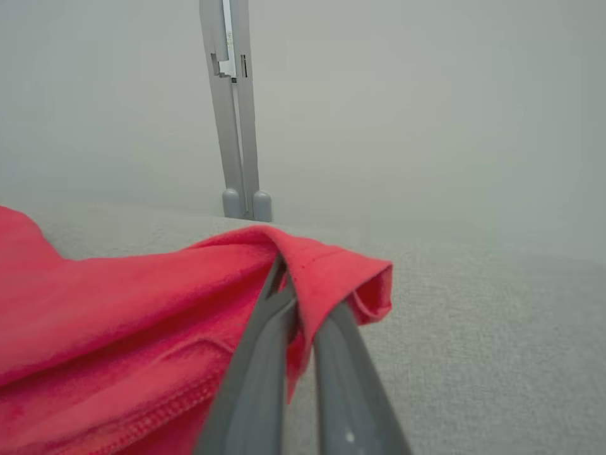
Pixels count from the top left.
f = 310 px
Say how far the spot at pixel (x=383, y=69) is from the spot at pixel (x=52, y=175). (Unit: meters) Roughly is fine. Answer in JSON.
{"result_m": 0.77}
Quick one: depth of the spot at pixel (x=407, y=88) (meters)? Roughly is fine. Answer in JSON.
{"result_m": 0.52}
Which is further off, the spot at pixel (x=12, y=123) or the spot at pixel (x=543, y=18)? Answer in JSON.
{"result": "spot at pixel (x=12, y=123)"}
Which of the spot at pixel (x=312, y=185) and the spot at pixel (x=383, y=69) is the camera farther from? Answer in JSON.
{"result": "spot at pixel (x=312, y=185)"}
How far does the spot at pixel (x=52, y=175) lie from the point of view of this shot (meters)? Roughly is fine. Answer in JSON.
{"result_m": 0.71}
